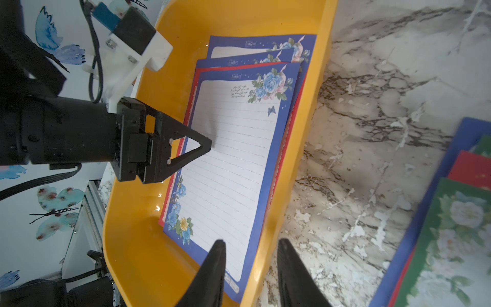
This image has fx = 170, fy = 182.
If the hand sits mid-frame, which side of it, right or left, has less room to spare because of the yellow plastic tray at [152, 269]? left
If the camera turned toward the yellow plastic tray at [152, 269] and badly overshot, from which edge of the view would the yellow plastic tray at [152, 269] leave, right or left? right
